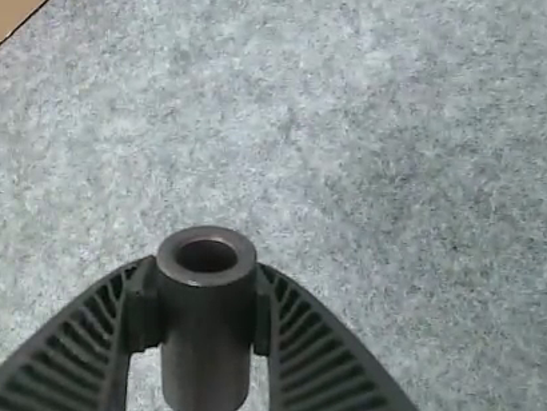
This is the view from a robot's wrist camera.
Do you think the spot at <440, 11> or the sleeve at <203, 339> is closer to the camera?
sleeve at <203, 339>

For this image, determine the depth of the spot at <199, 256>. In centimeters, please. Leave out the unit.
13.0

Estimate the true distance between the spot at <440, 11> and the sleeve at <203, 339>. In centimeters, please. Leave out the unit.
18.5

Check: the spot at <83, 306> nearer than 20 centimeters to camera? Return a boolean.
True

